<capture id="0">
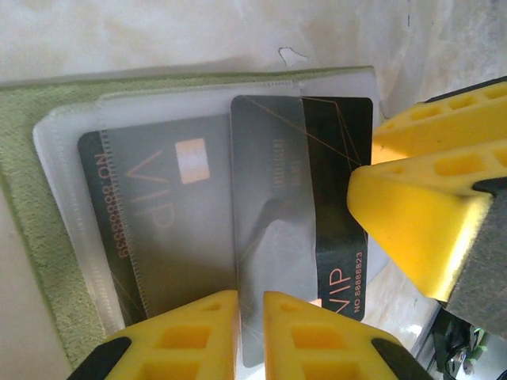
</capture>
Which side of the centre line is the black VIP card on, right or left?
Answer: left
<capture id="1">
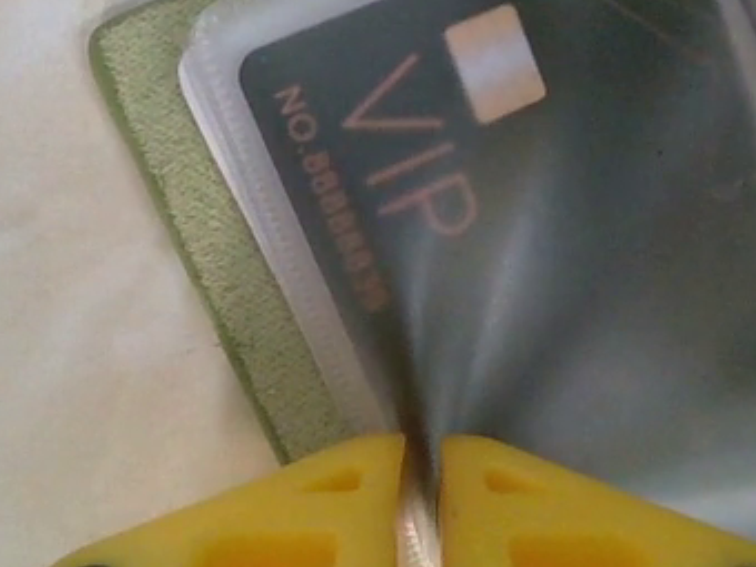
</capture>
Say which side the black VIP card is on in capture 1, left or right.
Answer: right
